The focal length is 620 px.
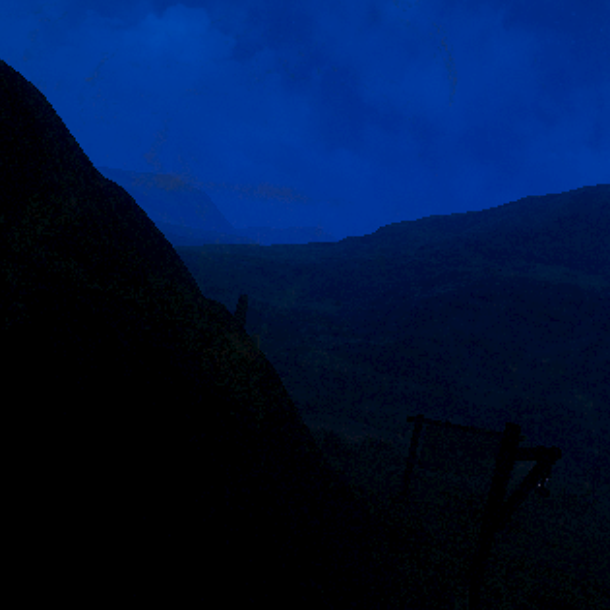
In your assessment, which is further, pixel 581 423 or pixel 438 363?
pixel 438 363

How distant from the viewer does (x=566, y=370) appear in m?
35.7

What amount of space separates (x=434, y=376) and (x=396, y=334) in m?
5.09

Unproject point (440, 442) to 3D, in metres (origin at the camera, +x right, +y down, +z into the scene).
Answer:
(3.39, 3.43, 15.15)

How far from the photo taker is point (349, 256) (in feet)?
188

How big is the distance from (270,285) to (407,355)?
1928cm

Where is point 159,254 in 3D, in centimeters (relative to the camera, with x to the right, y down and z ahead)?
(-332, -110, 1605)

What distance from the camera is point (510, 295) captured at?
132ft

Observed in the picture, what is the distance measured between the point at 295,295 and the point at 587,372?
79.4 feet

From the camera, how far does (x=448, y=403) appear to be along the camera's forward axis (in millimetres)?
30784

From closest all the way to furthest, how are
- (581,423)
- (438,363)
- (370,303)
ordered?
(581,423)
(438,363)
(370,303)

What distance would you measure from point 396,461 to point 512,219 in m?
41.3

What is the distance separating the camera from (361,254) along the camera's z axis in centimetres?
5746

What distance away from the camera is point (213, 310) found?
1104 centimetres

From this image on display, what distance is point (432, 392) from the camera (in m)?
31.6

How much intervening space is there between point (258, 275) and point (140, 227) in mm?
37641

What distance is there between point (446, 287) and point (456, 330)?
5669 mm

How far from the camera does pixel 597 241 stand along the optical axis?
1946 inches

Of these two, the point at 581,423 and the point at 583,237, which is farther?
the point at 583,237

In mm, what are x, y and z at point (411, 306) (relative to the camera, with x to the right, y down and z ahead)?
(7100, 48, 41496)

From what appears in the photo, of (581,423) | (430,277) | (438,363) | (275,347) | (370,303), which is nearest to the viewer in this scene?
(581,423)

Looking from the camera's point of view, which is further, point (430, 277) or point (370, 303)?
point (430, 277)

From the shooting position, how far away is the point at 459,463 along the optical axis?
15282mm
